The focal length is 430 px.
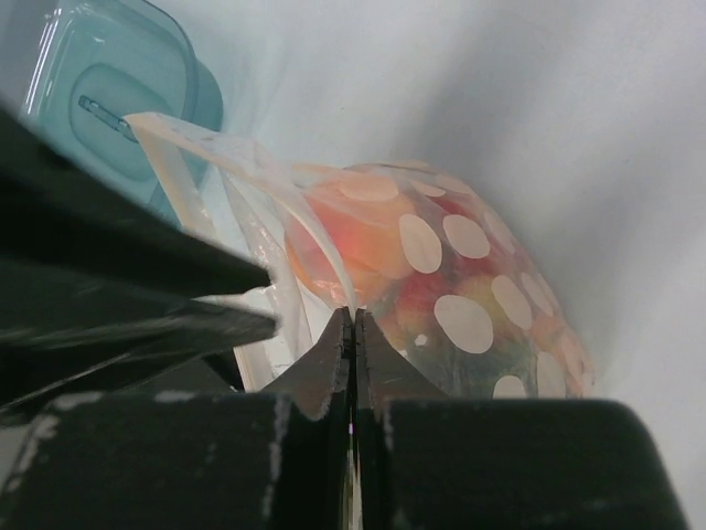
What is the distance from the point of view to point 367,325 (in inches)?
4.85

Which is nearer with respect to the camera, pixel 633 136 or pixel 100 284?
pixel 100 284

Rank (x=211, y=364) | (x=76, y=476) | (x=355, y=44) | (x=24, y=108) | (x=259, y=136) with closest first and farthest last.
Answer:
(x=76, y=476) → (x=355, y=44) → (x=259, y=136) → (x=211, y=364) → (x=24, y=108)

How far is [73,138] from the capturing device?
1.716 feet

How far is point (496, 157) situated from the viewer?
0.336 meters

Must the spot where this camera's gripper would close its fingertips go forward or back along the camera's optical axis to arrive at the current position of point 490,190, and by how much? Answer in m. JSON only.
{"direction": "forward", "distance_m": 0.189}

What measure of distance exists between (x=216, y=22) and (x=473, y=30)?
0.850ft

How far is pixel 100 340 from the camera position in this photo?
12.1 cm

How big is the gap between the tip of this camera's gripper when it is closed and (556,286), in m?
0.230

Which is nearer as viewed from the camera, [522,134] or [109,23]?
[522,134]

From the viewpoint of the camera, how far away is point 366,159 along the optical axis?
0.378m

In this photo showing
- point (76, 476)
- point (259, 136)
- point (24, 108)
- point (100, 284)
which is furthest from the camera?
point (24, 108)

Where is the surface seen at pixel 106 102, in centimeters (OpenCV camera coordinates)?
(-28.7, -18.3, 49.6)

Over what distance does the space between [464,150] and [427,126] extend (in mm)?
38

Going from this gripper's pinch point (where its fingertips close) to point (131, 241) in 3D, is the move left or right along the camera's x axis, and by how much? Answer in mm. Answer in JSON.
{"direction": "left", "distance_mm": 66}

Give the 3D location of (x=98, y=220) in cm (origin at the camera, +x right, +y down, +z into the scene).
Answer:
(-7.3, -1.2, 12.3)

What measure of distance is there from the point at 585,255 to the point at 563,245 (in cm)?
1.7

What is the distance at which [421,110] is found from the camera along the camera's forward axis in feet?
1.173

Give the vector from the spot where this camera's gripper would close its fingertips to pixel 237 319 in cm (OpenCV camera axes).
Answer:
(-4.0, 0.3, 0.2)

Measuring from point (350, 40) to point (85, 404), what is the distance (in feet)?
1.324

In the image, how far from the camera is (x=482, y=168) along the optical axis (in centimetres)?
34.1

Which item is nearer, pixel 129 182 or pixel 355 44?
pixel 355 44

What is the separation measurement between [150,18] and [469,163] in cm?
38.0

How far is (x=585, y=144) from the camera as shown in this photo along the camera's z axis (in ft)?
1.023

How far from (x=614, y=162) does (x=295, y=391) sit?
0.313 m

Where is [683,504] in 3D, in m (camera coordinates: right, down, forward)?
(0.227, 0.169, 0.295)

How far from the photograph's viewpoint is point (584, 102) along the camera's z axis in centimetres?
31.1
